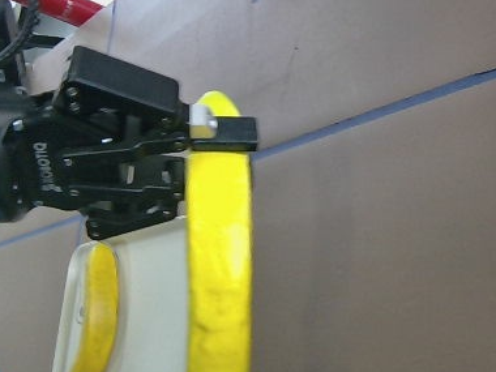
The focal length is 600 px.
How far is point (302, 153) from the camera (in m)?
0.607
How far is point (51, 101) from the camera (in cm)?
29.7
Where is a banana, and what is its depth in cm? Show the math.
Pixel: (95, 345)
Opposite edges: (84, 316), (117, 323)
Apparent size = √((117 - 84)² + (323 - 316)²) = 34 px
True size ≈ 4.3 cm
Distance = focal length · true size / apparent size = 600 · 4.3 / 34 = 75.9 cm
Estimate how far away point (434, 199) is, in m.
0.480
